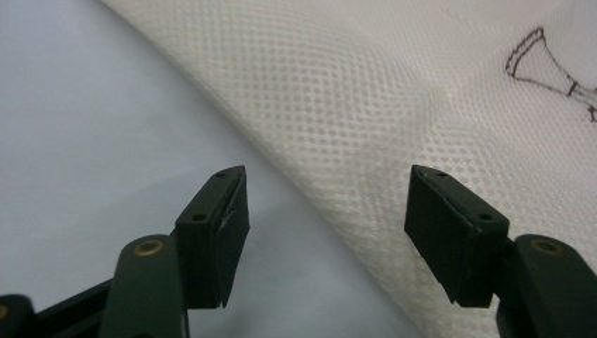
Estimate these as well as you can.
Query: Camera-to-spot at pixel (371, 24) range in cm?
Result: 20.8 cm
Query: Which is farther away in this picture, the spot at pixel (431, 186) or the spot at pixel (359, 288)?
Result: the spot at pixel (359, 288)
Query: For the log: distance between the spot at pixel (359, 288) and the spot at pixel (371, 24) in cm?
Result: 17.0 cm
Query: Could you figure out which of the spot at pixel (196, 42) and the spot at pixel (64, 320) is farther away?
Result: the spot at pixel (196, 42)
